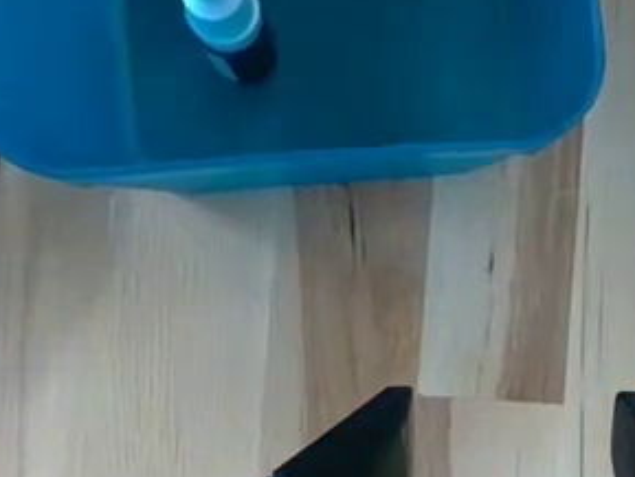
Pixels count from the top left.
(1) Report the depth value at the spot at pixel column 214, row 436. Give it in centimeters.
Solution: 21.0 centimeters
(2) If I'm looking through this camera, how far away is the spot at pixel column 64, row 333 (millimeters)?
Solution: 218 millimeters
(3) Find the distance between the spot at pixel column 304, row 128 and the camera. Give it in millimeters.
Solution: 218 millimeters
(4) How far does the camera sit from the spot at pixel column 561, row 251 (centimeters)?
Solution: 20.6 centimeters
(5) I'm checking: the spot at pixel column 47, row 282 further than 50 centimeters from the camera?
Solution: No
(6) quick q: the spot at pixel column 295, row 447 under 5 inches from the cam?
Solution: No
